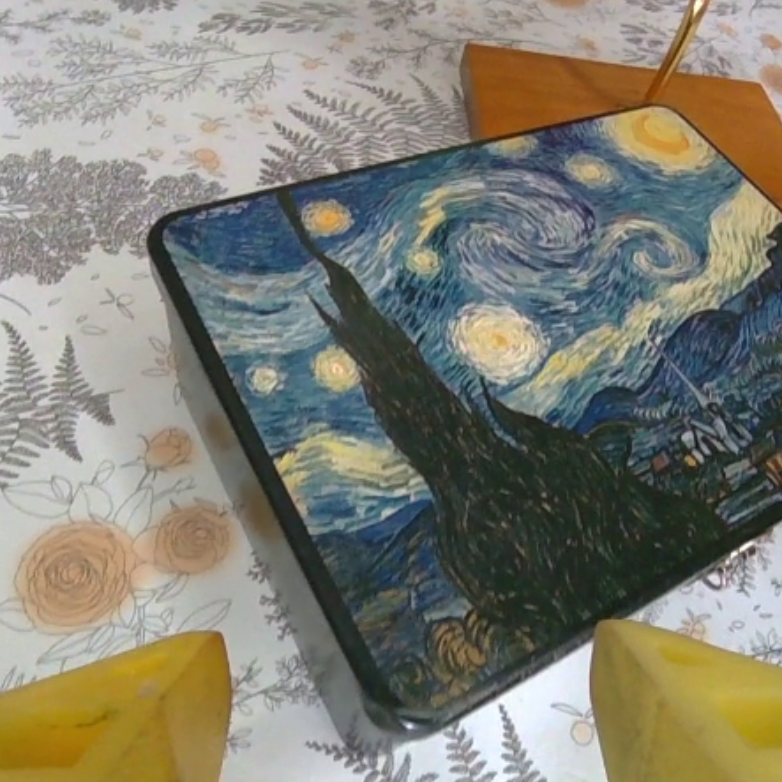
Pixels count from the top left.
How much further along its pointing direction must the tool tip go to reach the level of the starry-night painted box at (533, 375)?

The starry-night painted box at (533, 375): 12.9 cm.

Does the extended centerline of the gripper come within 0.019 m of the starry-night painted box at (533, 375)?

No

